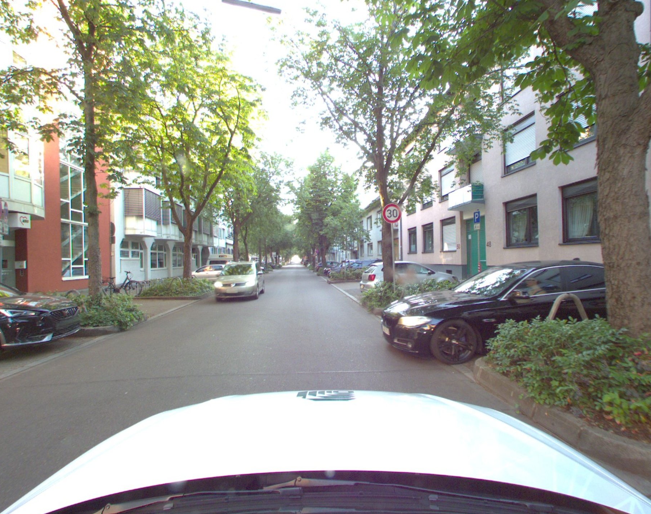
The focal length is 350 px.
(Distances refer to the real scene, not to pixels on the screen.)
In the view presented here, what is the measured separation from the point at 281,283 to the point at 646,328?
21.8 metres

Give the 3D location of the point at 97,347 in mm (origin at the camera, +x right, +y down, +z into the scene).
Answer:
(-4430, 1732, 6736)

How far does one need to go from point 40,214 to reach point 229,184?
8055 millimetres

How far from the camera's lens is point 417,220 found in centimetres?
2571

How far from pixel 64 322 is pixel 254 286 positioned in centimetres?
831

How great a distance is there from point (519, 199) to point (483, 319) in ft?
35.7

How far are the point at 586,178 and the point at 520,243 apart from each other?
3.86 metres

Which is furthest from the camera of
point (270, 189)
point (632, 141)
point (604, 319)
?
point (270, 189)

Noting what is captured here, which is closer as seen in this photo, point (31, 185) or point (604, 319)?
point (604, 319)

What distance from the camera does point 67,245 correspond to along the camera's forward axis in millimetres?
18669

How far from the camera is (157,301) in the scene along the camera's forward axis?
14282 mm

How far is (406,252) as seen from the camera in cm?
2850

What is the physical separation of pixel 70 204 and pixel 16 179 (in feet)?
18.4

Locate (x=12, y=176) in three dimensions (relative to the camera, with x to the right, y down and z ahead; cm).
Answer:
(-1079, -275, 1189)

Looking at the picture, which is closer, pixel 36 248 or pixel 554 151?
pixel 554 151

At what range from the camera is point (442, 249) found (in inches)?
854

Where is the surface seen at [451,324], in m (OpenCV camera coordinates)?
(1.94, 1.03, 5.45)

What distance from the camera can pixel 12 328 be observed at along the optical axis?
19.2ft

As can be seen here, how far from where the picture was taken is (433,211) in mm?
22646

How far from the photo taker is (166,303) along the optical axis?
13.6 m

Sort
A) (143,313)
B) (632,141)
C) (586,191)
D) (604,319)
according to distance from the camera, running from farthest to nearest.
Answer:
1. (586,191)
2. (143,313)
3. (604,319)
4. (632,141)

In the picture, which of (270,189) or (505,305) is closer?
(505,305)

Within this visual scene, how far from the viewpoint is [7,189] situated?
38.7ft
